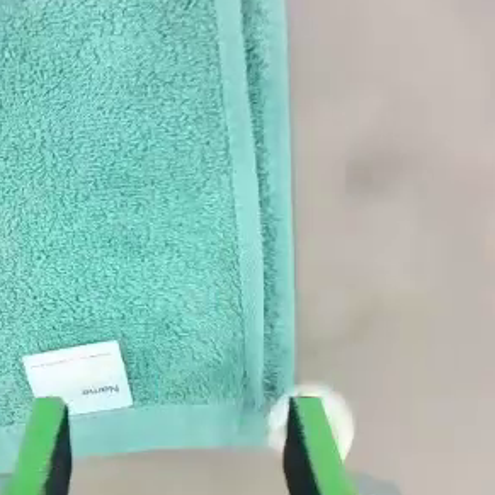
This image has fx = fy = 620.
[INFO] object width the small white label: 0.035 m
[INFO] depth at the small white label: 0.220 m
